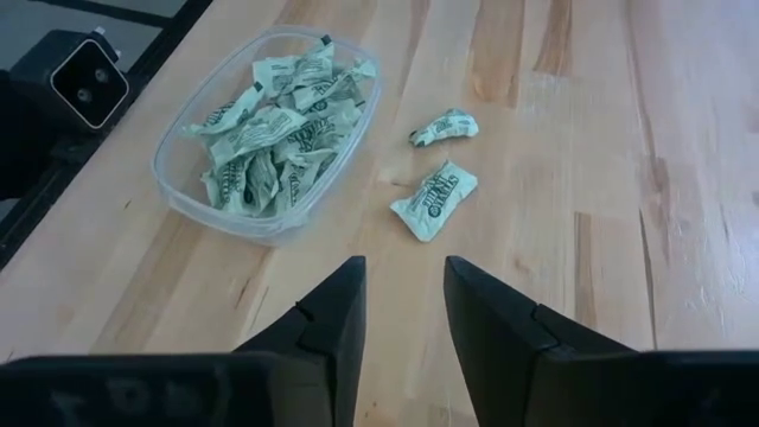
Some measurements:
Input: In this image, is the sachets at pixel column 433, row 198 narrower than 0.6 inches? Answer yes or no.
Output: No
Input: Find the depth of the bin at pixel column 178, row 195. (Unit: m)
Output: 0.23 metres
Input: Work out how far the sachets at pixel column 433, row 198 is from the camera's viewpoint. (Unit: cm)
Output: 24 centimetres
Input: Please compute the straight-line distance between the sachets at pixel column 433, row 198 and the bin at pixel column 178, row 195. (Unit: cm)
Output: 15 centimetres
